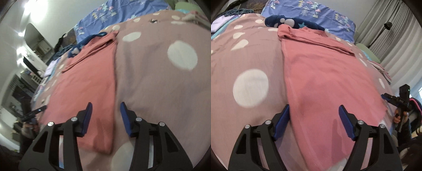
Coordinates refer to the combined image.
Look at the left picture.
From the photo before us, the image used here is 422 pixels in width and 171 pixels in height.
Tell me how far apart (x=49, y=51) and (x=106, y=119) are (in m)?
4.472

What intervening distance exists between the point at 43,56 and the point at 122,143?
14.655ft

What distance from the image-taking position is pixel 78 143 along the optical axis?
0.116 meters

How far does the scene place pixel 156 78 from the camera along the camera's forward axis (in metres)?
0.116

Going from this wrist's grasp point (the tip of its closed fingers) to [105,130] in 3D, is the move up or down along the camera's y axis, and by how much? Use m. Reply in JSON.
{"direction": "down", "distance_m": 0.041}

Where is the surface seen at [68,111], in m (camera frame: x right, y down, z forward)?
(-0.107, 0.082, 0.202)

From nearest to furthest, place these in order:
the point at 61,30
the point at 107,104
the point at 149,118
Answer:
the point at 149,118 → the point at 107,104 → the point at 61,30

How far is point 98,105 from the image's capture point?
0.156 meters

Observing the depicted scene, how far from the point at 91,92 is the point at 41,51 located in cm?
447.6

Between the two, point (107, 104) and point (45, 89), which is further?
point (45, 89)

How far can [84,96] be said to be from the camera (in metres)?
0.201

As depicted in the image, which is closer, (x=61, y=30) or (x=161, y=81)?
(x=161, y=81)

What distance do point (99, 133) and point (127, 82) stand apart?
10.7 cm

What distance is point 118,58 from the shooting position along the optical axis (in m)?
0.209

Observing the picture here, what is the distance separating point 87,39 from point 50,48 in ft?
13.143

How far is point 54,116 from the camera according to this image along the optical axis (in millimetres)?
229

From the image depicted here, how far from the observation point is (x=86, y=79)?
24.5cm

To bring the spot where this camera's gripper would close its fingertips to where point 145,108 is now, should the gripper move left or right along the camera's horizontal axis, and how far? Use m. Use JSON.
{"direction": "right", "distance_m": 0.056}

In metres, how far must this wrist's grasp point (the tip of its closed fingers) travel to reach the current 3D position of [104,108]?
0.017

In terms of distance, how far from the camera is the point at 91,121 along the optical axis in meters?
0.140

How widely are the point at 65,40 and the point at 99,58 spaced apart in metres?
1.426

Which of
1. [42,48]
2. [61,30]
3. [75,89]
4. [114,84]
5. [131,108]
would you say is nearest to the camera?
[131,108]

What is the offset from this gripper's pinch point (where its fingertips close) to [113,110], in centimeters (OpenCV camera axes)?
(1.2, 1.0, 0.3)

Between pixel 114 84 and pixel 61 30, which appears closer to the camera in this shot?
pixel 114 84

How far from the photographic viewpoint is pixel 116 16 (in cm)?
78.0

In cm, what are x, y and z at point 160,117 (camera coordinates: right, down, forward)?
(7.3, 4.5, 8.2)

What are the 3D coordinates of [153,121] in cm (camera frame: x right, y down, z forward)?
(6.3, 5.2, 8.4)
